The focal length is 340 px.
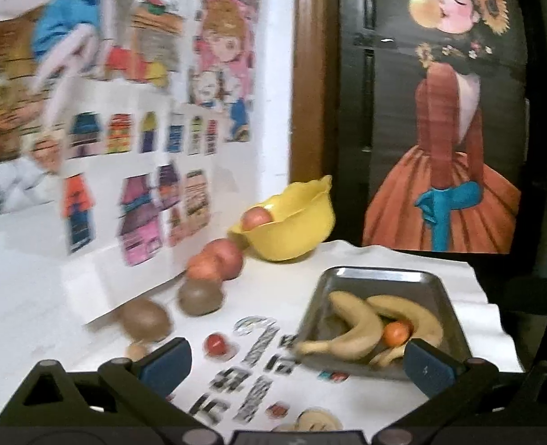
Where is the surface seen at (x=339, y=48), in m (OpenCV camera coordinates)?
(0.190, -0.537, 0.905)

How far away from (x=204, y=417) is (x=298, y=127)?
672 mm

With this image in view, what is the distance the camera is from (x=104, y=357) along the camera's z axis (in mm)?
314

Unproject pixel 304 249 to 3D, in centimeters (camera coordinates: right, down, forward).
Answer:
(5.9, 5.1, 61.8)

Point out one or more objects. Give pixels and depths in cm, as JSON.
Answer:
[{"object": "yellow bowl", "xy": [295, 227], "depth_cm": 58.3}, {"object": "small red fruit", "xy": [216, 344], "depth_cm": 33.8}]

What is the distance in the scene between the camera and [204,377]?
0.303 m

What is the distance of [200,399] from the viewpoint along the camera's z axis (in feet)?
0.885

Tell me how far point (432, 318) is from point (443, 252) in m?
0.759

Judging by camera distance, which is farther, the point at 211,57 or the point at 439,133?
the point at 439,133

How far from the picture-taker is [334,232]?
103.5 cm

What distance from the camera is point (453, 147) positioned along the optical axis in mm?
945

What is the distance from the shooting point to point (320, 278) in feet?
1.788

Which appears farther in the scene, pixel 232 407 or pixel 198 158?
pixel 198 158

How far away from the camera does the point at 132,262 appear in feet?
1.284

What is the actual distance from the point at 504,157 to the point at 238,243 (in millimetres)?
941

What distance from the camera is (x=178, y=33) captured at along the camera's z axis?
0.427 meters

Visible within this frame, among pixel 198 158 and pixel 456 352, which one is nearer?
pixel 456 352

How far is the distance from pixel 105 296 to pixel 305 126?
59.6 cm
